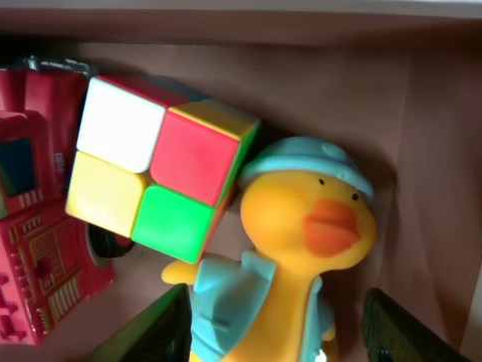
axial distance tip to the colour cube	2.4 cm
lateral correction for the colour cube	left
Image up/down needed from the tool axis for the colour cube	up
